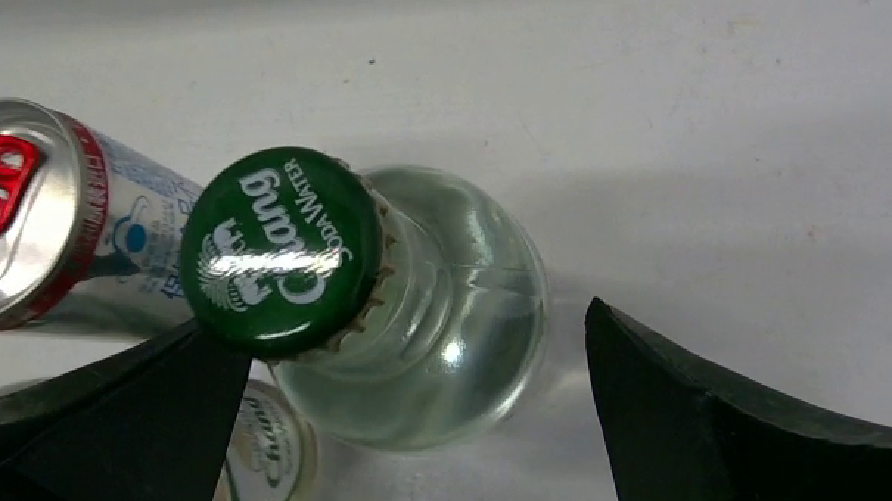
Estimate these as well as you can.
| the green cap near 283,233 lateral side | left |
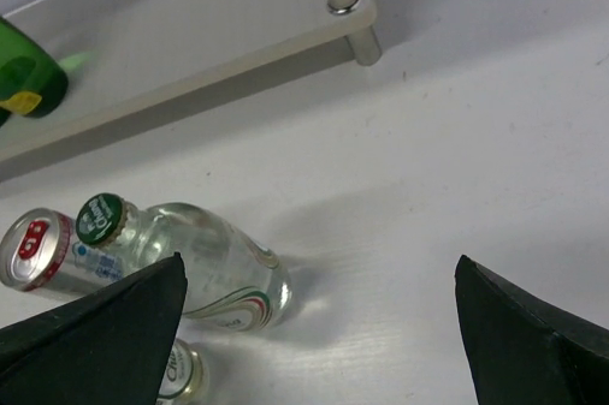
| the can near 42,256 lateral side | left |
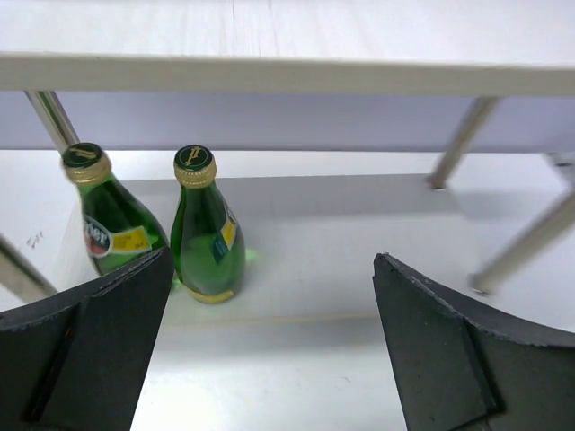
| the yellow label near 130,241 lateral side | left |
